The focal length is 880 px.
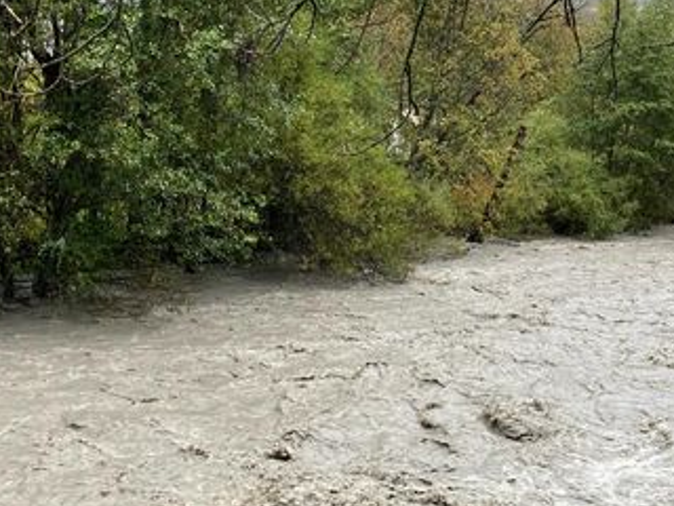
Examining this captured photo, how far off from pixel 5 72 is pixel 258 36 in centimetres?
851

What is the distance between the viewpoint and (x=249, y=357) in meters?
10.5

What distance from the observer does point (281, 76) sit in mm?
14062

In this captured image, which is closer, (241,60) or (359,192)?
(241,60)

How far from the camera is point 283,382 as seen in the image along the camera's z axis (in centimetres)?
943

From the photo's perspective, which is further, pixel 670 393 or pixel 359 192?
pixel 359 192

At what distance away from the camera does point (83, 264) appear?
40.9 ft

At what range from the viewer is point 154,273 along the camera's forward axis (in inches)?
520

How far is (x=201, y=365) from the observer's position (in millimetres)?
10122

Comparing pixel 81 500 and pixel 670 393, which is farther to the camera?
pixel 670 393

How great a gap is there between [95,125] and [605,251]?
12411 mm

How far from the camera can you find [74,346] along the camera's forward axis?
10.7m

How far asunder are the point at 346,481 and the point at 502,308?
7.03 meters

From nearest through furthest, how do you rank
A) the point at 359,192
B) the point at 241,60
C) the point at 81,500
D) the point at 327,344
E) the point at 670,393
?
the point at 241,60 → the point at 81,500 → the point at 670,393 → the point at 327,344 → the point at 359,192

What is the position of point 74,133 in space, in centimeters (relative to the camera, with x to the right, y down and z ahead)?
(-335, -153, 1136)

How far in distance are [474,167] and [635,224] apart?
598 centimetres

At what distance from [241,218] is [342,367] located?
4.21m

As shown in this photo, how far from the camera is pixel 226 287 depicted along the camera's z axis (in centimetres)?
1433

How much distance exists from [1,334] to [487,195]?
1206 centimetres

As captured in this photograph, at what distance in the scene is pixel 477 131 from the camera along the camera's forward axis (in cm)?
1985

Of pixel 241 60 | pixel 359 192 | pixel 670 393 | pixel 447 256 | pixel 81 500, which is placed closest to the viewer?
pixel 241 60

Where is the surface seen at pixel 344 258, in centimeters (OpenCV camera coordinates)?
(13, 8, 1504)

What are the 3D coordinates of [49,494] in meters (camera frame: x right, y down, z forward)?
(-2.08, 1.75, 6.57)
